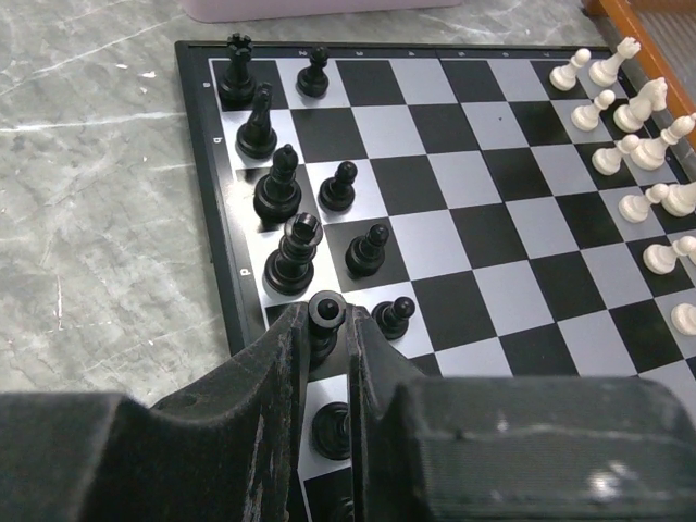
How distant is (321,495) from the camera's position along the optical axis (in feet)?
0.524

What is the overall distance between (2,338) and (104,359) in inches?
1.41

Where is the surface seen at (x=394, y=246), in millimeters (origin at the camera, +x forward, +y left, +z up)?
(208, -20, 7)

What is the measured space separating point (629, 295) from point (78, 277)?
0.250 meters

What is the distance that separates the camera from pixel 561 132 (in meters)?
0.270

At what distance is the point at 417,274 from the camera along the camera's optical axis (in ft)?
0.673

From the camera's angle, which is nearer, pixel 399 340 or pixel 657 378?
pixel 399 340

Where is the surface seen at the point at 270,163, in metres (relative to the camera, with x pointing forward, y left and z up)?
(0.209, 0.034, 0.043)

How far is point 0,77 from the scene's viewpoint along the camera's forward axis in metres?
0.210

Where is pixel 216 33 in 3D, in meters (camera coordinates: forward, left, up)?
(0.254, 0.071, 0.124)

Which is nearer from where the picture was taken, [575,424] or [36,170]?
[575,424]

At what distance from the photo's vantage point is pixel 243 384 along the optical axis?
86mm

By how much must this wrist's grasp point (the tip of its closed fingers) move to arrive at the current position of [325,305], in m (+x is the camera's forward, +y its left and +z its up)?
(-0.001, 0.001, 0.004)

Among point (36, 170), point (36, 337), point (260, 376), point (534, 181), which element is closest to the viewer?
point (260, 376)

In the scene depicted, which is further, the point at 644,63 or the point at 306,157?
the point at 644,63

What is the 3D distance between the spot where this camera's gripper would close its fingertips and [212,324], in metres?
0.064

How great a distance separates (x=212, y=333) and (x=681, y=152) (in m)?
0.321

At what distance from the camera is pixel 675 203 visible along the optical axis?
261 millimetres

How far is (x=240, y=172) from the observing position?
0.203 meters

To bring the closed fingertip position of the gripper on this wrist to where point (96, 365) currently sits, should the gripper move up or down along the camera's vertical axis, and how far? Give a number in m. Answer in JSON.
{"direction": "down", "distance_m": 0.021}

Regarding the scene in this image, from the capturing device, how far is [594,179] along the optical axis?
0.853 feet

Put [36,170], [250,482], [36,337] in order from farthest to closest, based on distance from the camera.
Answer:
[36,170] > [36,337] > [250,482]

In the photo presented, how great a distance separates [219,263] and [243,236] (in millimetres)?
15

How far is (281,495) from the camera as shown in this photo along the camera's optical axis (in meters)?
0.089

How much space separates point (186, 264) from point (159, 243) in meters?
0.015

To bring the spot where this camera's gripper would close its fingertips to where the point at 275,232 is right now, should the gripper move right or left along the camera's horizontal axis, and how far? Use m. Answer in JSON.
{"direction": "left", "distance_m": 0.023}

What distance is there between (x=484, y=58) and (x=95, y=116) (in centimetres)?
21.5
